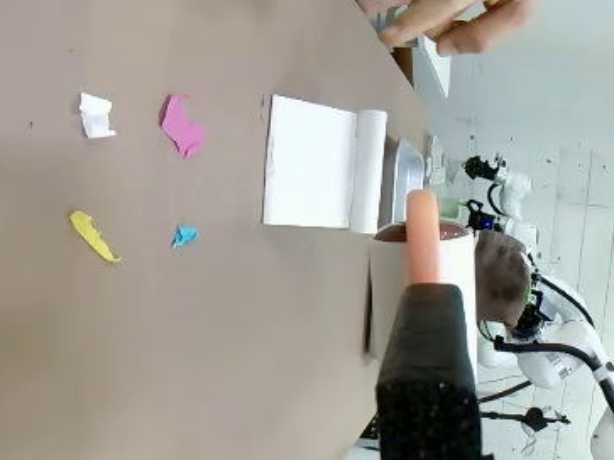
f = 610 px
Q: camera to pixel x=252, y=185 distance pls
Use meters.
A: About 0.464m from the camera.
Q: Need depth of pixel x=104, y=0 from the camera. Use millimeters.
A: Roughly 271mm.
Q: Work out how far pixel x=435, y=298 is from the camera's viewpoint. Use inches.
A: Depth: 5.9in.
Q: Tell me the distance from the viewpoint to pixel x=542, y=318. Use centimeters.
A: Depth: 111.6cm.
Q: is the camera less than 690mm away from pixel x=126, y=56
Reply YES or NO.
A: YES
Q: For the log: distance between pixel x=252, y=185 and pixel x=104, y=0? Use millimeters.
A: It's about 215mm.
